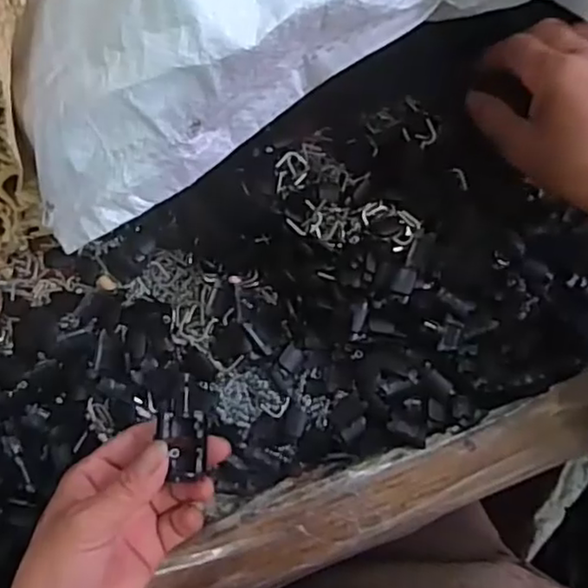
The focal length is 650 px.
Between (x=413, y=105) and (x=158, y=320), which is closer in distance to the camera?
(x=158, y=320)

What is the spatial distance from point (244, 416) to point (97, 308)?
114mm

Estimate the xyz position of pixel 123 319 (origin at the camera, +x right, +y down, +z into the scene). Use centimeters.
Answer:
(-10.8, 1.6, 39.6)

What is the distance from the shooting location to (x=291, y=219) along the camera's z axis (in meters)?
0.399

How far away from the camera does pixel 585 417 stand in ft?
1.321

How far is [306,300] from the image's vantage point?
39.4cm

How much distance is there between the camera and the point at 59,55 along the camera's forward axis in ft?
1.063

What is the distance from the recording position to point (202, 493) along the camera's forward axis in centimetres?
32.7

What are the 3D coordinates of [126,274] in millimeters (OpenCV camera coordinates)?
(-109, -13, 407)

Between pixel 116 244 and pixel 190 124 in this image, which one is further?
pixel 116 244

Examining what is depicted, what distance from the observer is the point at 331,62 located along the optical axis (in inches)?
13.18

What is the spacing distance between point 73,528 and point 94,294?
156mm

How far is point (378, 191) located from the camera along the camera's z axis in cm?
41.6

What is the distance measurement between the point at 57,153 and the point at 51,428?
0.555 ft

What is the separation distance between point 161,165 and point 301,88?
8.3 centimetres

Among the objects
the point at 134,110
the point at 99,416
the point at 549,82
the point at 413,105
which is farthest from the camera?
the point at 413,105

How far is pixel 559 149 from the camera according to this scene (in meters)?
0.362

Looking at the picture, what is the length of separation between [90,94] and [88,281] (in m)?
0.130

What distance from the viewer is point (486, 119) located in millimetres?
394

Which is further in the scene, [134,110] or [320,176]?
[320,176]

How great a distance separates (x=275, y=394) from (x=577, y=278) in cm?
19.7

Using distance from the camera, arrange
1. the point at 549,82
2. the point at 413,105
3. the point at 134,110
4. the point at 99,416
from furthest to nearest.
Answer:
1. the point at 413,105
2. the point at 99,416
3. the point at 549,82
4. the point at 134,110

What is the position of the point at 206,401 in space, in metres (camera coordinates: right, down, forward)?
(-0.055, 0.066, 0.396)
